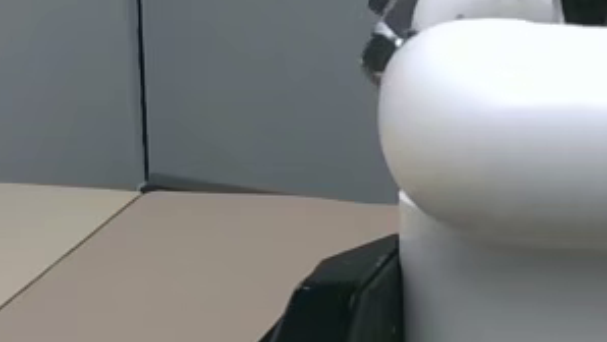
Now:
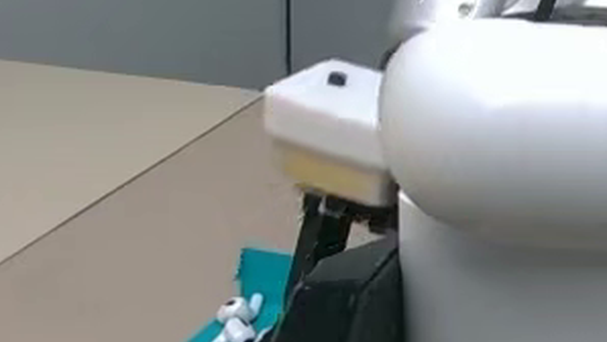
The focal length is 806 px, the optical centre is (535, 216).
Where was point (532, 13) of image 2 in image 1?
hidden
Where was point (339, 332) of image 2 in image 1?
on the gripper
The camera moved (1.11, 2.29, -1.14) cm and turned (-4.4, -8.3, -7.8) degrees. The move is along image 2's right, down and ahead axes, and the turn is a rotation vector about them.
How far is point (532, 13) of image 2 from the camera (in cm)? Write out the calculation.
Match in image 1: hidden, so can't triangulate
Depth by eye ≈ 27.6 cm
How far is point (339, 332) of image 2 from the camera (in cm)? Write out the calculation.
Match in image 1: it moves with the camera, so can't triangulate
Depth by eye ≈ 7.4 cm
